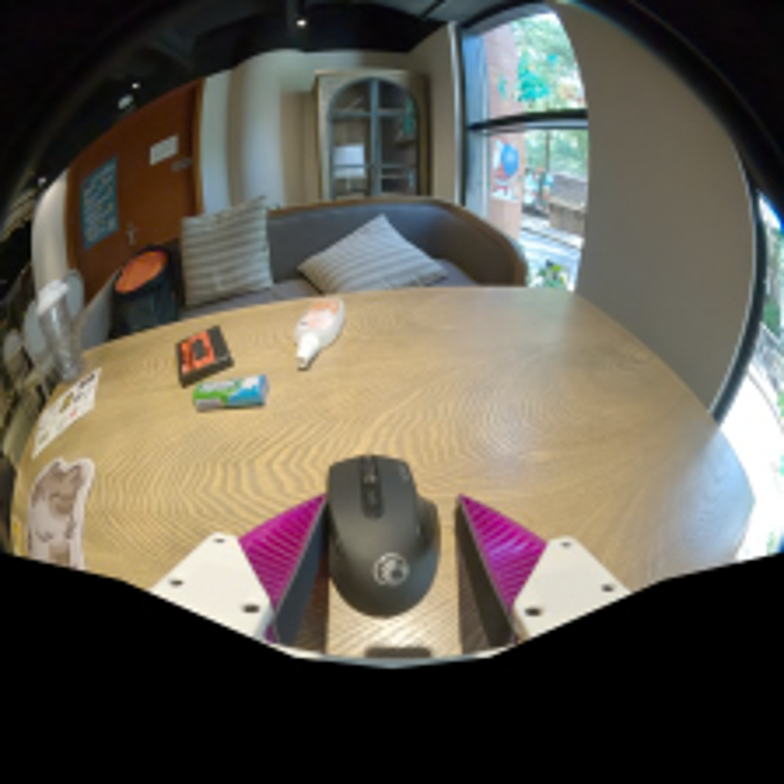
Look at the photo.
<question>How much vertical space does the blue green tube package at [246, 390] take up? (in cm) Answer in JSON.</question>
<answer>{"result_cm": 2.2}</answer>
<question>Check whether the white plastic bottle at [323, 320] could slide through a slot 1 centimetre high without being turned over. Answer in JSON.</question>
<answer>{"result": false}</answer>
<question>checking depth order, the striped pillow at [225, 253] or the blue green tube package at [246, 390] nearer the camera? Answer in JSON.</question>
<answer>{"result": "blue green tube package"}</answer>
